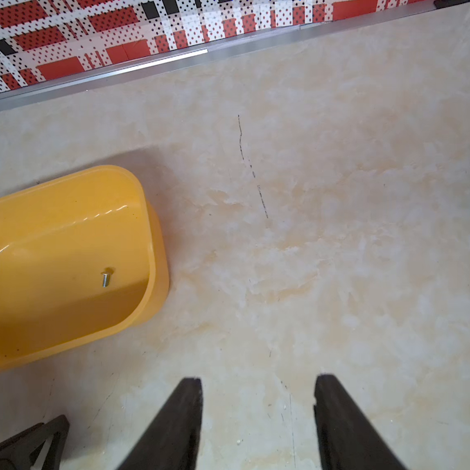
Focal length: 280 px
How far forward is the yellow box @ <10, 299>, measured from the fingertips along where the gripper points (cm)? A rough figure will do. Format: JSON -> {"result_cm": 20}
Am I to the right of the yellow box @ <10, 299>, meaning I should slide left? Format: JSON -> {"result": true}
